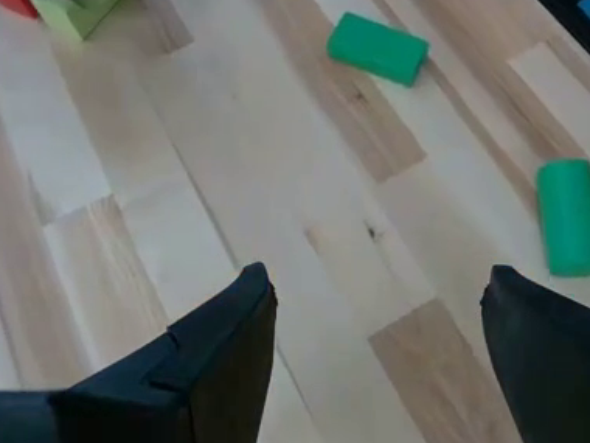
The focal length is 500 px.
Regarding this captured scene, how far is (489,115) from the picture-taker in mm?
310

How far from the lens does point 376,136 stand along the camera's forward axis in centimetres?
30.9

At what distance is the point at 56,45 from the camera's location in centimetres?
34.7

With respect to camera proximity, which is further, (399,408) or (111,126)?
(111,126)

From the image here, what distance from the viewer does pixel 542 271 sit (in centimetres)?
27.2

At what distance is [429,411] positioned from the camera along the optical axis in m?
0.250

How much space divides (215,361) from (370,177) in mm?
242

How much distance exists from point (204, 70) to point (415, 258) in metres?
0.183

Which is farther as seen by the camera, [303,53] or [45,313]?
[303,53]

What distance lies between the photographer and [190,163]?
309 millimetres

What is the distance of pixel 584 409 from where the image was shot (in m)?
0.068

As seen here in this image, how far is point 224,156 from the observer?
310mm

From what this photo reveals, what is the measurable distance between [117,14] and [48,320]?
8.34 inches

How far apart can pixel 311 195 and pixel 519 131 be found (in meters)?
0.138

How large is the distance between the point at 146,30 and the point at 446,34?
20.6 cm

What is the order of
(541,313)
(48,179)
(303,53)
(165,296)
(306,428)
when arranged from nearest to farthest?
(541,313)
(306,428)
(165,296)
(48,179)
(303,53)

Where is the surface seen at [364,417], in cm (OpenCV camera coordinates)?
(3.5, 9.7, 25.1)

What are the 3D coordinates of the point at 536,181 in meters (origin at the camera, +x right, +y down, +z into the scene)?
(0.140, -0.023, 0.282)

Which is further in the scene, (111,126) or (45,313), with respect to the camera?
(111,126)

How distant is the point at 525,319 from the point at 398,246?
20.0cm

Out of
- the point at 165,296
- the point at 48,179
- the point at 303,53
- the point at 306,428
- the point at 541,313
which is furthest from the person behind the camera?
the point at 303,53

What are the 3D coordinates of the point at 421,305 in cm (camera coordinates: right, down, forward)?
(6.9, 4.5, 27.0)

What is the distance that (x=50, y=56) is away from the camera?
344 mm
